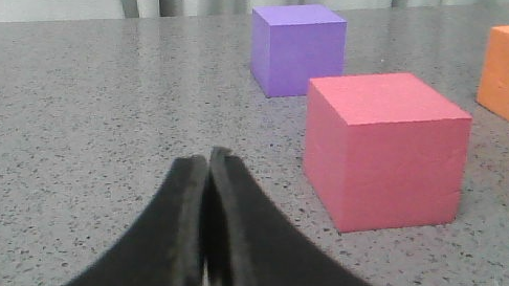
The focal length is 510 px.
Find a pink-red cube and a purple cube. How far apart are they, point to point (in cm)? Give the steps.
Pink-red cube: at (388, 138), depth ≈ 23.6 cm
Purple cube: at (296, 39), depth ≈ 39.3 cm
Difference in the image plane ≈ 5.7 cm
Depth difference = 39.3 - 23.6 = 15.7 cm
Total distance = sqrt(difference in the image plane^2 + depth difference^2) = sqrt(5.7^2 + 15.7^2) = 16.7 cm
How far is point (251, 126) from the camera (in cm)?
36.1
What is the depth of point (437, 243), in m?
0.243
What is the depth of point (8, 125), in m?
0.367
